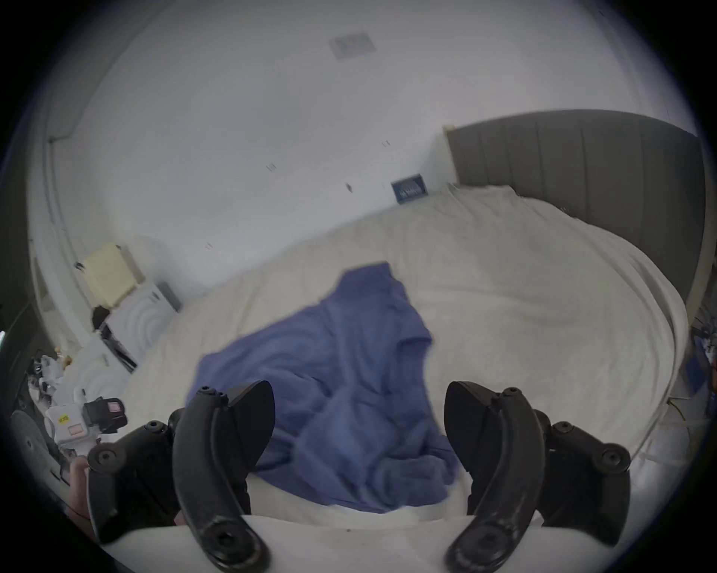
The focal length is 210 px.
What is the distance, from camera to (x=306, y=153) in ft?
3.12

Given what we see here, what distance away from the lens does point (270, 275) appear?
87.3 cm

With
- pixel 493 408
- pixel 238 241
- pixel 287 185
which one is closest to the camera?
pixel 493 408

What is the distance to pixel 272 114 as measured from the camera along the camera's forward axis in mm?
814

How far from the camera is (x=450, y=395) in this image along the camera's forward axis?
0.333ft

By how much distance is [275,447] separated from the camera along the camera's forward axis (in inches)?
9.44

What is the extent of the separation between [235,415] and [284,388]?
0.30m

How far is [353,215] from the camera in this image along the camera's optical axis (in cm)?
113.7

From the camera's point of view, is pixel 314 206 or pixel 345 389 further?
pixel 314 206

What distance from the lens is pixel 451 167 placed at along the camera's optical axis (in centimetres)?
100.7

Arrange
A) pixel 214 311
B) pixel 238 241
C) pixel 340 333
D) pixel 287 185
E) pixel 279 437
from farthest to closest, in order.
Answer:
pixel 238 241 → pixel 287 185 → pixel 214 311 → pixel 340 333 → pixel 279 437

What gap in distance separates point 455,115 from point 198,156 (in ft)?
4.94

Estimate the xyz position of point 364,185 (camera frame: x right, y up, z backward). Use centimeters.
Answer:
(3.3, 54.3, -106.0)

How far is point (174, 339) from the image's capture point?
0.75m

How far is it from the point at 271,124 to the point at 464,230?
1080 mm

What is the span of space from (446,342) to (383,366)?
4.09 inches

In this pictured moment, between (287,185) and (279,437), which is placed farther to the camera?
(287,185)

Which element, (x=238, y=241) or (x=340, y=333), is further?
(x=238, y=241)

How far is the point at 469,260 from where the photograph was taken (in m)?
0.42

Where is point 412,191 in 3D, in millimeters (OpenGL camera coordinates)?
(297, 527, -1079)

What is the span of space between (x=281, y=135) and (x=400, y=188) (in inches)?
27.95

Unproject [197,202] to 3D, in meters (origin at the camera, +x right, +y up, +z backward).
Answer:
(-1.006, 0.530, -1.007)

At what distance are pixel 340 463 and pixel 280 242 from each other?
1185 millimetres
